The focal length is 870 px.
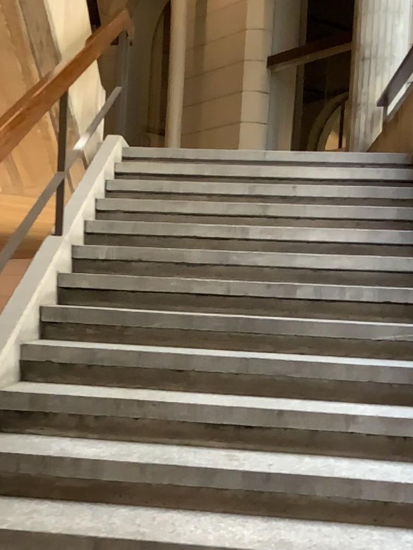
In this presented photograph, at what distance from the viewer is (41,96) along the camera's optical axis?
3.42 m

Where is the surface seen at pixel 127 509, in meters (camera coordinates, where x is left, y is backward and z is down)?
(0.24, -2.59, 0.71)

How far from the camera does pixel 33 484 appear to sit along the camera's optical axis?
8.88 feet

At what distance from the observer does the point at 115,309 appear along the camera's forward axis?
3.85 metres

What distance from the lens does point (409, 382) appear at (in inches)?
128

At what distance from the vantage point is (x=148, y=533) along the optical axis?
2.43 metres

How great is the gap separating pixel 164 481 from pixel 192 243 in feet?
6.37

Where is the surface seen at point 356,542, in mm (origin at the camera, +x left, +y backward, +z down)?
(-425, -2449, 757)

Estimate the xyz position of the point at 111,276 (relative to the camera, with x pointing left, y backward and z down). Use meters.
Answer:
(0.46, -4.17, 0.01)

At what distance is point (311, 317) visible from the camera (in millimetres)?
3749

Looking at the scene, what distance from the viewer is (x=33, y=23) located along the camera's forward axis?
460cm

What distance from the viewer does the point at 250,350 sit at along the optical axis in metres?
3.49

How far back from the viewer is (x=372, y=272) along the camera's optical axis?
4159mm
